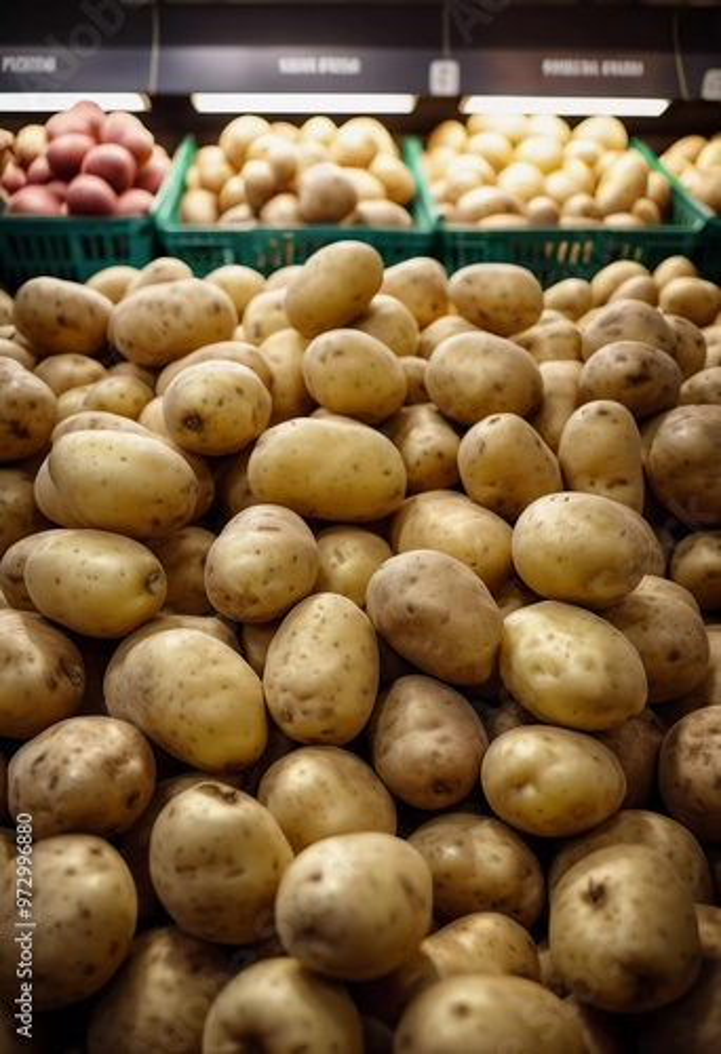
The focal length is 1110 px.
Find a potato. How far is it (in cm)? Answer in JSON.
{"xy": [625, 930], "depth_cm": 61.6}
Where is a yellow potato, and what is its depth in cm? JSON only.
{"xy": [190, 696], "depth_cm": 67.4}
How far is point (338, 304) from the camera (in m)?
0.844
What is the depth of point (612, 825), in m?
0.682
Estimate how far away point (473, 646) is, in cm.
69.9
